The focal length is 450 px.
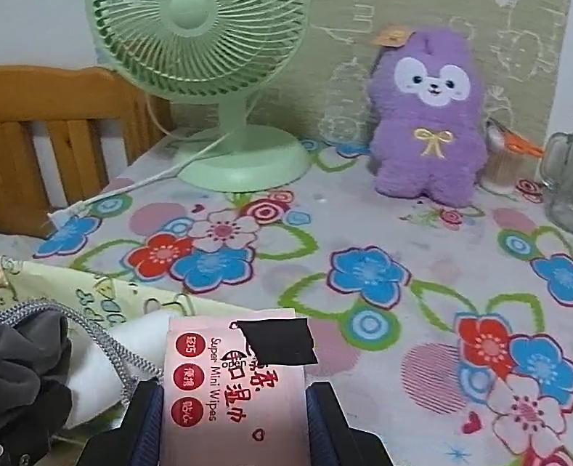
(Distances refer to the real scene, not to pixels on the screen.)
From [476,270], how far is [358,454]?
35.8 centimetres

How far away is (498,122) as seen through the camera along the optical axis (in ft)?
1.84

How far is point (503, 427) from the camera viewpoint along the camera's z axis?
258 mm

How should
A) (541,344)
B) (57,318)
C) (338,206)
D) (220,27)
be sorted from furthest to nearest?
(338,206) → (220,27) → (541,344) → (57,318)

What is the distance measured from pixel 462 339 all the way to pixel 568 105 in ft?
1.37

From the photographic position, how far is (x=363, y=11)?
0.53 metres

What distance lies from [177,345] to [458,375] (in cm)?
24.4

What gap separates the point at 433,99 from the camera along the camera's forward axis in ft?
1.55

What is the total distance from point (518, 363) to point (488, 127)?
0.34m

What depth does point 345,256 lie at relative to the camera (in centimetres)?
40.9

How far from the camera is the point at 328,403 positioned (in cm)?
10.4

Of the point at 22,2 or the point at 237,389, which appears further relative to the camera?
the point at 22,2

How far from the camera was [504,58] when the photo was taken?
0.52 m

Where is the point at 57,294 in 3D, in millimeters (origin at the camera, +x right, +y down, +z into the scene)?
(-130, 33, 230)

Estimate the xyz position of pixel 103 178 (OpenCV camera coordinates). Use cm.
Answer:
(-32.1, -10.2, 74.5)

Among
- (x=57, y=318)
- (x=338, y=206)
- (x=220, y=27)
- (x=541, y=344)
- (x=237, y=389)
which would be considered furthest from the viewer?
(x=338, y=206)

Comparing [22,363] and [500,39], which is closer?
[22,363]

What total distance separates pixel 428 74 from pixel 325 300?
0.30 meters

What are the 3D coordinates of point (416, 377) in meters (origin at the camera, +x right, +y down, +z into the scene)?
(0.094, 0.099, 0.295)

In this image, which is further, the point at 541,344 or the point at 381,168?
the point at 381,168

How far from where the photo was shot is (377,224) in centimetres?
45.7

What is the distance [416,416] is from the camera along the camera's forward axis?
0.27 m

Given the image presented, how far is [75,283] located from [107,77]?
493mm
